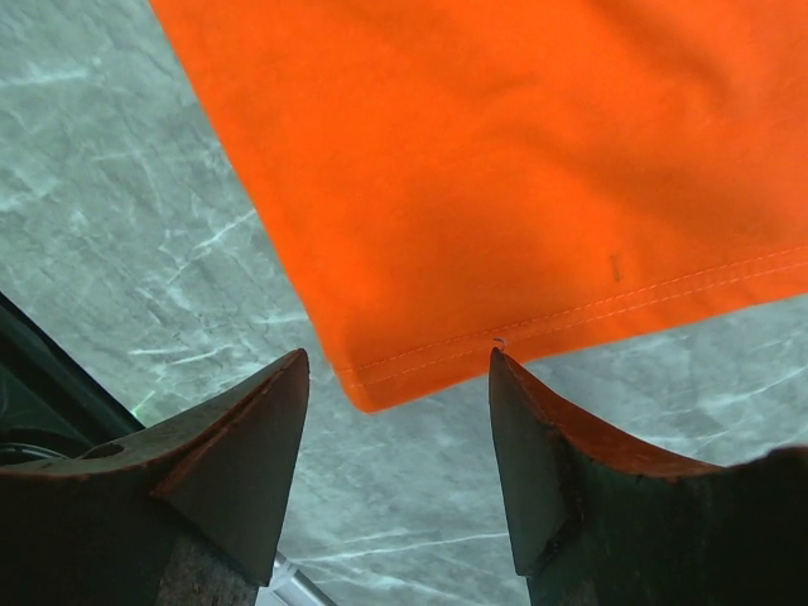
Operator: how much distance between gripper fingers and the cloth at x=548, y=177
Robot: 3 in
